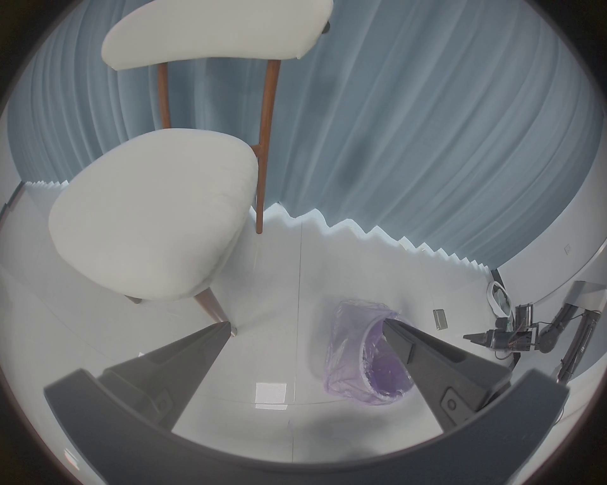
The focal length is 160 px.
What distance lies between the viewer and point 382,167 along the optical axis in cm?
61.0

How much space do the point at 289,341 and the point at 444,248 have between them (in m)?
1.19

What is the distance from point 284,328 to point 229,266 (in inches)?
11.86

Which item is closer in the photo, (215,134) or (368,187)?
(215,134)

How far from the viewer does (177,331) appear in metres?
0.40

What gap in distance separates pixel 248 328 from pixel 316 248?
0.43 meters

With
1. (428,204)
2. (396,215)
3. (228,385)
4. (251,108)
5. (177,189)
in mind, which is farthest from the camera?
(396,215)

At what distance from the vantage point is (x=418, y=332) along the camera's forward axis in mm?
62

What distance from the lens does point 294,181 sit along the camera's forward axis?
62.5cm

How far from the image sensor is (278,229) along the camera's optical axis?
2.433 ft

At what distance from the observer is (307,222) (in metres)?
0.82

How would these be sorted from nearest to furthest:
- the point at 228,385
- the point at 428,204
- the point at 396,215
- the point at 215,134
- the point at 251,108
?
the point at 215,134
the point at 228,385
the point at 251,108
the point at 428,204
the point at 396,215

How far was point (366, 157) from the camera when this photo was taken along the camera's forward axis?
50.7 cm

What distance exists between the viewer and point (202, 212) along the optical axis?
169 mm

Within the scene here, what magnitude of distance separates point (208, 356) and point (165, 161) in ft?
0.97

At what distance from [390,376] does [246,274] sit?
0.56m

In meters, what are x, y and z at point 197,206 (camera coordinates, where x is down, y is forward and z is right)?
(-0.043, 0.172, -0.126)

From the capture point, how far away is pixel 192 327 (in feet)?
1.40

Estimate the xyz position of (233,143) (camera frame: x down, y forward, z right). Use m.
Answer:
(-0.199, 0.281, -0.140)

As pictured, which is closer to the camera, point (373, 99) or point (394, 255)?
point (373, 99)

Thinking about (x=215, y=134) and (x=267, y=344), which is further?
(x=267, y=344)

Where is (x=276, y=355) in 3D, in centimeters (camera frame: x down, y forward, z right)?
(36.3, 45.9, -8.5)

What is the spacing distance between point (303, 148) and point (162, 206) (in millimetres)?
494
